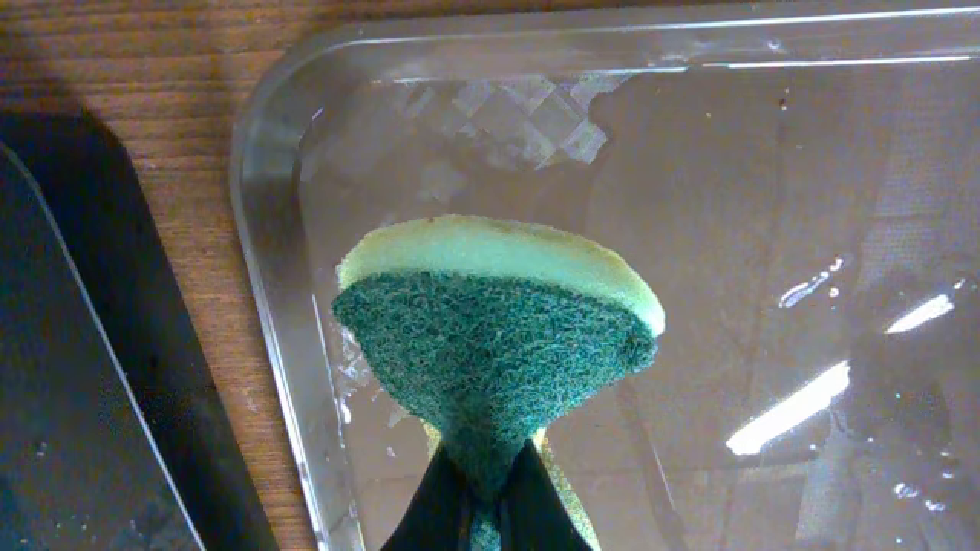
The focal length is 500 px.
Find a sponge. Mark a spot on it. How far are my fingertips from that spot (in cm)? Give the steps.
Where the fingertips would meet: pixel (488, 452), depth ≈ 9.5 cm
Sponge: pixel (501, 316), depth ≈ 7.4 cm
Ahead = object depth − fingertip depth = 7.4 − 9.5 = -2.1 cm
Right of the fingertips ≈ 0.2 cm
Down from the fingertips ≈ -2.8 cm
Total distance = √(ahead² + right² + down²) = √((-2.1)² + 0.2² + (-2.8)²) = 3.5 cm
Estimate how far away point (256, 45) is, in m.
0.149
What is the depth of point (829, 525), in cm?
21.1
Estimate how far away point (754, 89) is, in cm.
14.6
